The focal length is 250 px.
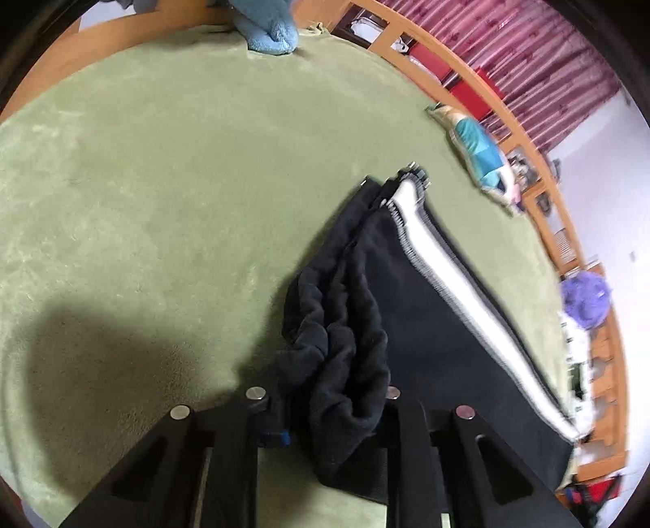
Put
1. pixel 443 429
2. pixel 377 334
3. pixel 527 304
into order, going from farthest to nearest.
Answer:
pixel 527 304 → pixel 377 334 → pixel 443 429

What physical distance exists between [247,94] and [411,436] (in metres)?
0.295

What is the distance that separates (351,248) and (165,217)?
10.9 cm

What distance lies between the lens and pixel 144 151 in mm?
116

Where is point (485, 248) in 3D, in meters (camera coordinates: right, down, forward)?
(0.264, -0.055, 0.339)

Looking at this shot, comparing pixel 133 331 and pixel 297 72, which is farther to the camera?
pixel 297 72

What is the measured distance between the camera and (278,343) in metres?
0.119

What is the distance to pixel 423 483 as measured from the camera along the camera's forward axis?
42mm

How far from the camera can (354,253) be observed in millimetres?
143

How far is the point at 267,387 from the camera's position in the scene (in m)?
0.089

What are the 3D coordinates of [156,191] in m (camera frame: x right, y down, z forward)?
(-0.094, -0.052, 0.113)

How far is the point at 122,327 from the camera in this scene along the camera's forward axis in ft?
0.271

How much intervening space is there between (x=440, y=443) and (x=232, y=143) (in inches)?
8.39

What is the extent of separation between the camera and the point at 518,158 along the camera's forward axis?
1.350m

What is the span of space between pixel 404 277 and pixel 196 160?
0.539 feet

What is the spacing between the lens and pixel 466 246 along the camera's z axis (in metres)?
0.291

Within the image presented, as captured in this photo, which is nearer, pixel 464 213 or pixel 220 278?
pixel 220 278

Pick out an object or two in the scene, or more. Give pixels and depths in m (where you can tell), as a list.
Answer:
- patterned cushion [479,159]: 0.465 m
- green blanket [162,182]: 0.117 m
- blue towel [267,29]
- pants [345,365]: 0.098 m
- wooden rail [479,85]
